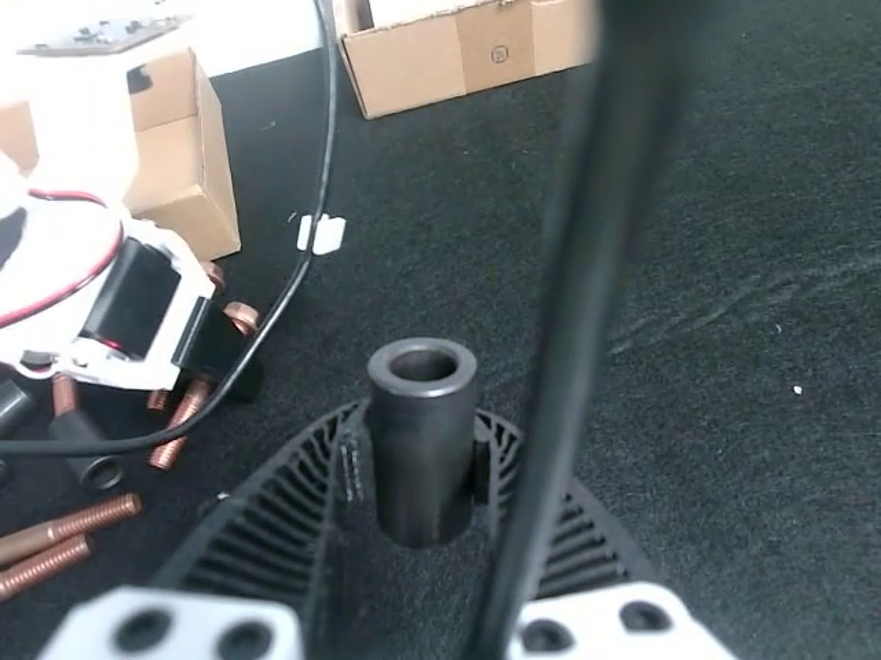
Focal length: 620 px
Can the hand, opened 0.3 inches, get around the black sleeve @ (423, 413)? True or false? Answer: False.
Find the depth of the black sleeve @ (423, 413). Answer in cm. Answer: 10.3 centimeters.
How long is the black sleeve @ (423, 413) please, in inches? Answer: 1.6 inches.
